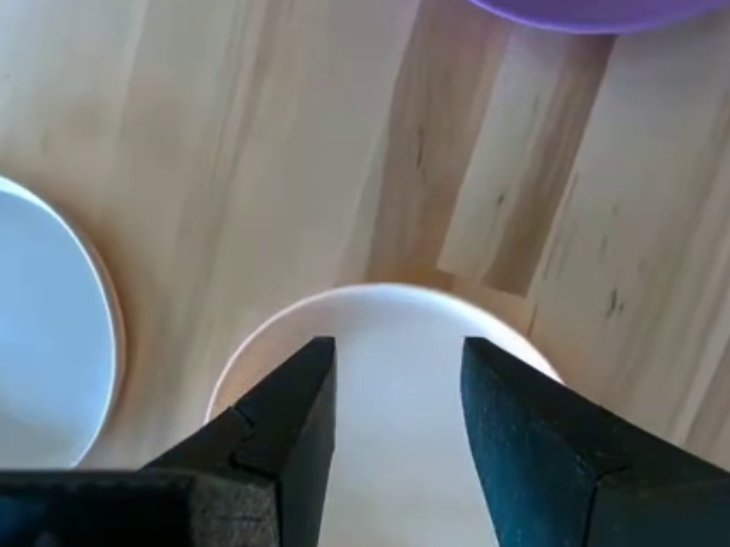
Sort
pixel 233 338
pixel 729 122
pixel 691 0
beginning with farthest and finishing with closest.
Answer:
pixel 233 338 → pixel 729 122 → pixel 691 0

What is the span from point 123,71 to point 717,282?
0.303 meters

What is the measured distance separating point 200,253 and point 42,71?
13.2 centimetres

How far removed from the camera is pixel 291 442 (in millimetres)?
65

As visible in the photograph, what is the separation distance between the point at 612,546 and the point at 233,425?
1.76 inches

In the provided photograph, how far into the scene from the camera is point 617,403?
0.260 meters

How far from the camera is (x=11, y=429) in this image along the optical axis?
0.324 metres

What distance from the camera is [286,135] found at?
0.273m

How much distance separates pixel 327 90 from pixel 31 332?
0.710 feet

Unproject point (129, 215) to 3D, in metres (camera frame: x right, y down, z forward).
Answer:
(-0.125, -0.031, 0.293)

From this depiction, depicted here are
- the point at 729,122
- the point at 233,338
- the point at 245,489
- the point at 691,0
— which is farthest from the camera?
the point at 233,338

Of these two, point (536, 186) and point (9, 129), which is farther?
point (9, 129)

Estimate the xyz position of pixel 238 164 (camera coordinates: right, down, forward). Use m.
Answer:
(-0.064, -0.055, 0.279)

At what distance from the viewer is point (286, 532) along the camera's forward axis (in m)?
0.062

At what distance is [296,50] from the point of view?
0.876ft

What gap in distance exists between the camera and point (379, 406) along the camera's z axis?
28.0cm

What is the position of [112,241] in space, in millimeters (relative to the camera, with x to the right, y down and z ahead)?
(-136, -17, 297)

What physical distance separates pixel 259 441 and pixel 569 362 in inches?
8.85

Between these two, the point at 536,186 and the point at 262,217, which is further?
the point at 262,217

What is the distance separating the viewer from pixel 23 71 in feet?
0.967

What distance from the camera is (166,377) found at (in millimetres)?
301

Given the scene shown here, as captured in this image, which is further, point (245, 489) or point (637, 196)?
point (637, 196)

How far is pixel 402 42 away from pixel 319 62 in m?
0.040
